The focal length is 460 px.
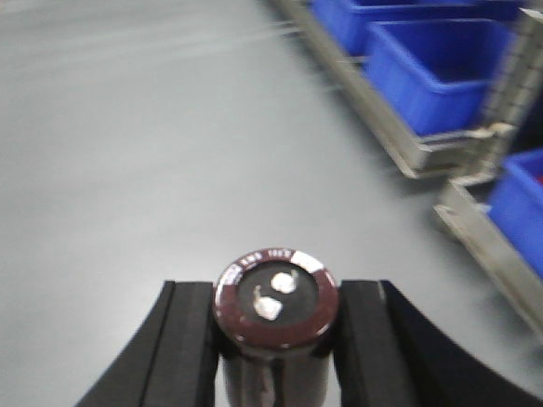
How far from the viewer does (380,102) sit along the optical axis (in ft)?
4.593

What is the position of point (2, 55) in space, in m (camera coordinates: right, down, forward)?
(-1.242, -0.687, 2.132)

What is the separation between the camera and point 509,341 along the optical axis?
3.905 ft

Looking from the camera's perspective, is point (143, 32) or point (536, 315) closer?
point (536, 315)

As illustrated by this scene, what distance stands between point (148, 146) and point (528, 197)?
4.212 feet

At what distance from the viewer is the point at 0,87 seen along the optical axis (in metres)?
1.984

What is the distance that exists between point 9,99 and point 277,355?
2.180 meters

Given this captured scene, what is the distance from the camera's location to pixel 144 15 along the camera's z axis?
2471mm

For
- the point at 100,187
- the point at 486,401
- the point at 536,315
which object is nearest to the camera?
the point at 486,401

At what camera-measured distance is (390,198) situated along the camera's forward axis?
1525 mm

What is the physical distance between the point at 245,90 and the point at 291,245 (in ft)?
2.765

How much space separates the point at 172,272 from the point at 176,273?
0.038ft

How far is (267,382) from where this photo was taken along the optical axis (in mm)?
117

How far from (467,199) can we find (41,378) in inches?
41.13

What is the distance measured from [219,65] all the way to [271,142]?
59.9 cm

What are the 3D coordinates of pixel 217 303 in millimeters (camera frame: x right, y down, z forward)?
(-13, 24, 114)

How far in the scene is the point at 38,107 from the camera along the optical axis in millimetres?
1905

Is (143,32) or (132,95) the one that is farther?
(143,32)

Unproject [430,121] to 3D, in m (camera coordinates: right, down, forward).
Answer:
(0.443, -0.229, 1.273)

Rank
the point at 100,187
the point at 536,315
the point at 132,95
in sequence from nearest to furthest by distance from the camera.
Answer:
the point at 536,315
the point at 100,187
the point at 132,95

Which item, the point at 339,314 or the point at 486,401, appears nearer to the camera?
the point at 486,401

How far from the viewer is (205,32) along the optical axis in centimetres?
231.8

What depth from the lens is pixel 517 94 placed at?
3.287 ft
